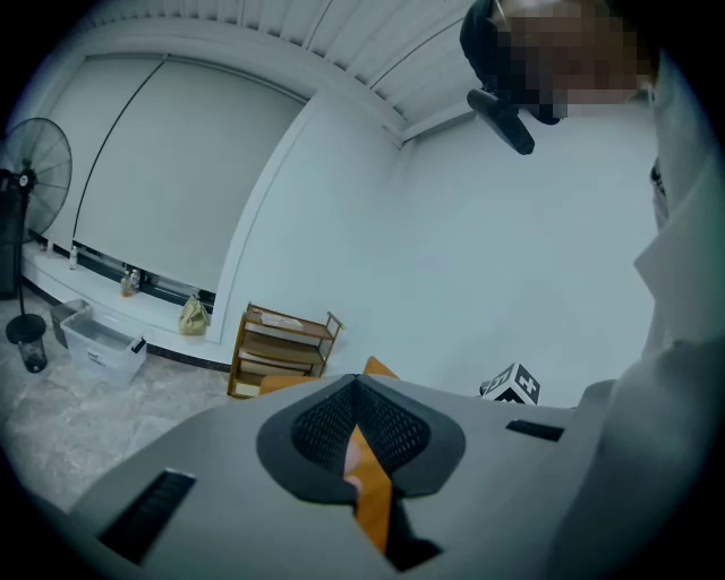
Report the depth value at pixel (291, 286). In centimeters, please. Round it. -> About 128 cm
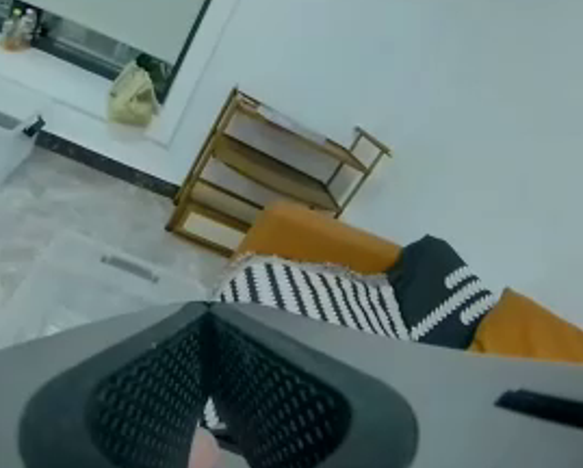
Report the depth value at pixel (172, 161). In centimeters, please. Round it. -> About 146 cm
